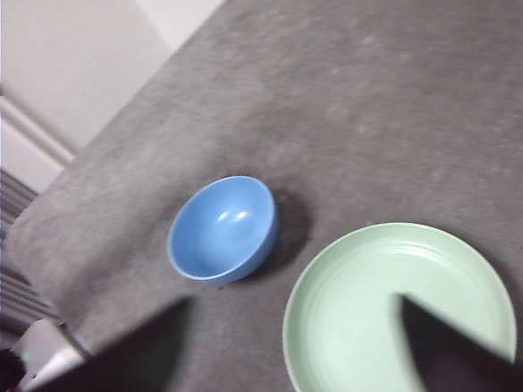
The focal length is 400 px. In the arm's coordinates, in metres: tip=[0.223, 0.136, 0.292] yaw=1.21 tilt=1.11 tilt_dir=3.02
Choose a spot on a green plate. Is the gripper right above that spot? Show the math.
Green plate: pixel (346, 354)
Going straight down, the gripper lands: below the image
Gap right in the image ~ -0.062 m
Gap up in the image ~ 0.078 m
Image right, in the arm's axes = (cos(yaw), sin(yaw)) = (cos(1.21), sin(1.21)) = (0.353, 0.936)
Image up, in the arm's axes = (-sin(yaw), cos(yaw)) = (-0.936, 0.353)
Move = gap right * image right + gap up * image up = -0.062 * (0.353, 0.936) + 0.078 * (-0.936, 0.353) = (-0.095, -0.030) m
Goal = tip + move = (0.223, 0.136) + (-0.095, -0.030) = (0.128, 0.106) m
Length of the move = sqrt((-0.095)**2 + (-0.030)**2) = 0.100 m
Lined up (within 0.02 m)? 0.100 >= 0.02, so no
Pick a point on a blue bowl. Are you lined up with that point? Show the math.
Blue bowl: pixel (223, 231)
Going straight down, the gripper lands: below the image
Gap right in the image ~ -0.203 m
Gap up in the image ~ 0.245 m
Image right, in the arm's axes = (cos(yaw), sin(yaw)) = (cos(1.21), sin(1.21)) = (0.353, 0.936)
Image up, in the arm's axes = (-sin(yaw), cos(yaw)) = (-0.936, 0.353)
Move = gap right * image right + gap up * image up = -0.203 * (0.353, 0.936) + 0.245 * (-0.936, 0.353) = (-0.301, -0.104) m
Goal = tip + move = (0.223, 0.136) + (-0.301, -0.104) = (-0.078, 0.032) m
Length of the move = sqrt((-0.301)**2 + (-0.104)**2) = 0.318 m
Lined up (within 0.02 m)? 0.318 >= 0.02, so no
